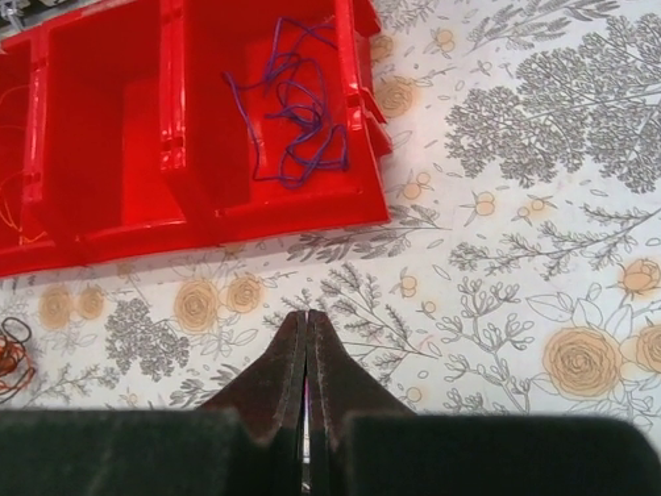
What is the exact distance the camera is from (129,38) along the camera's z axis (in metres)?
0.385

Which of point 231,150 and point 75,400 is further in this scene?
point 75,400

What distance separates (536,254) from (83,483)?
0.308 m

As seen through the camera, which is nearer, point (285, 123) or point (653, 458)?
point (653, 458)

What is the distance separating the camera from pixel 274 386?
0.089m

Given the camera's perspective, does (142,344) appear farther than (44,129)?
Yes

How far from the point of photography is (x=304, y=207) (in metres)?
0.319

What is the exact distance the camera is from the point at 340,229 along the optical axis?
353mm

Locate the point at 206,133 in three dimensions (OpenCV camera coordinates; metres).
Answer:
(-0.080, -0.074, 0.333)

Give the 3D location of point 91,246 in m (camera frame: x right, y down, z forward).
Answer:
(-0.177, -0.001, 0.377)

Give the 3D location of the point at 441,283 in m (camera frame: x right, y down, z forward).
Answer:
(0.069, 0.022, 0.324)

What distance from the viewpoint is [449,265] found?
324mm

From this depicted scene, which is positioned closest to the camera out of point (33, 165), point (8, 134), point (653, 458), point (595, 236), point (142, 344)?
point (653, 458)

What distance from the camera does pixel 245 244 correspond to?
1.241ft

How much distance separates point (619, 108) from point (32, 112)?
38.9 cm

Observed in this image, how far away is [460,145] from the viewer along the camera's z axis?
0.333 meters

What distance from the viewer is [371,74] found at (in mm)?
363

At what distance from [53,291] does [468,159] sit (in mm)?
359

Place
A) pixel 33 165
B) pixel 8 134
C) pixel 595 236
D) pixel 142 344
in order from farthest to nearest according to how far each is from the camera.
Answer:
pixel 8 134 → pixel 142 344 → pixel 33 165 → pixel 595 236

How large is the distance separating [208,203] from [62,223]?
12.2 centimetres

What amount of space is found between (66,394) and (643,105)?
0.461 meters

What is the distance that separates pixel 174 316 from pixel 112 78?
20.6 cm

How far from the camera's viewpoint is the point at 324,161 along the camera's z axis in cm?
36.0
